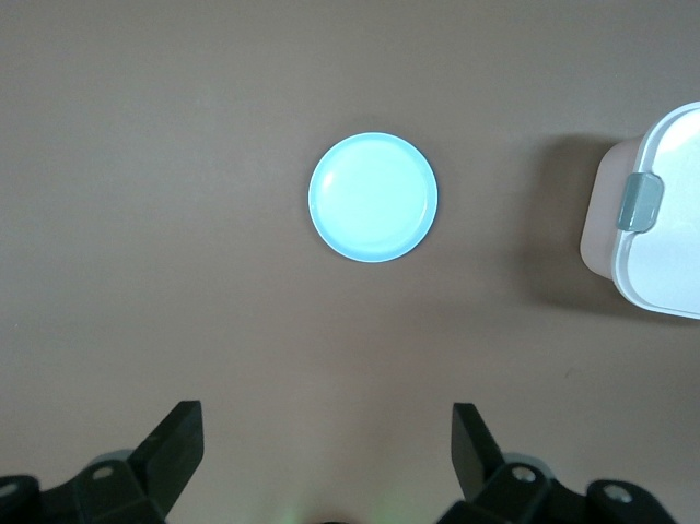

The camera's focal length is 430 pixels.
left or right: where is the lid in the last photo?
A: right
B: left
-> A
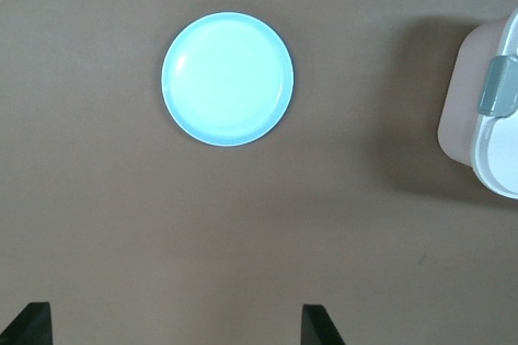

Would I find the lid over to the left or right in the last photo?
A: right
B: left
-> A
